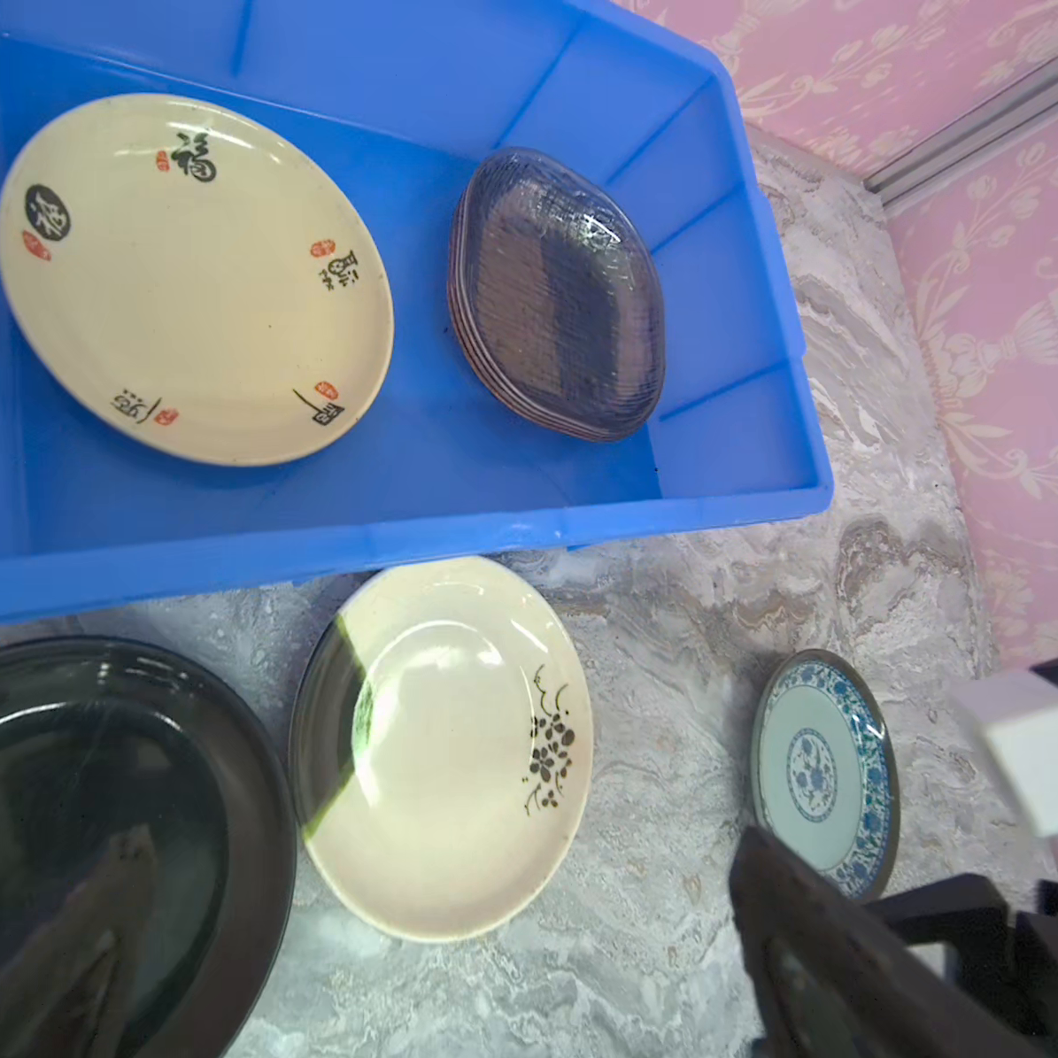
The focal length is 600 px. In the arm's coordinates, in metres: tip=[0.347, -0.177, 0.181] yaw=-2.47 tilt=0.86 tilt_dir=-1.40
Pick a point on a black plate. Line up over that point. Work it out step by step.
Black plate: at (15, 883)
Going straight down, the gripper lands at: (246, 765)
Offset right in the image ≈ -0.068 m
Offset up in the image ≈ -0.031 m
Image right, in the arm's axes = (cos(yaw), sin(yaw)) = (cos(-2.47), sin(-2.47)) = (-0.783, -0.622)
Image up, in the arm's axes = (-sin(yaw), cos(yaw)) = (0.622, -0.783)
Move = offset right · image right + offset up · image up = -0.068 · (-0.783, -0.622) + (-0.031) · (0.622, -0.783) = (0.034, 0.067) m
New position = tip + move = (0.347, -0.177) + (0.034, 0.067) = (0.381, -0.110) m
Length of the move = √(0.034² + 0.067²) = 0.075 m
Lined up before the move (within 0.02 m)? 0.075 ≥ 0.02, so no
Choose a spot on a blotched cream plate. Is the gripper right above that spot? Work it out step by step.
Blotched cream plate: at (192, 267)
Going straight down, the gripper lands at: (246, 765)
Offset right in the image ≈ -0.037 m
Offset up in the image ≈ 0.188 m
Image right, in the arm's axes = (cos(yaw), sin(yaw)) = (cos(-2.47), sin(-2.47)) = (-0.783, -0.622)
Image up, in the arm's axes = (-sin(yaw), cos(yaw)) = (0.622, -0.783)
Move = offset right · image right + offset up · image up = -0.037 · (-0.783, -0.622) + 0.188 · (0.622, -0.783) = (0.146, -0.124) m
New position = tip + move = (0.347, -0.177) + (0.146, -0.124) = (0.493, -0.301) m
Length of the move = √(0.146² + (-0.124)²) = 0.192 m
Lined up (within 0.02 m)? 0.192 ≥ 0.02, so no
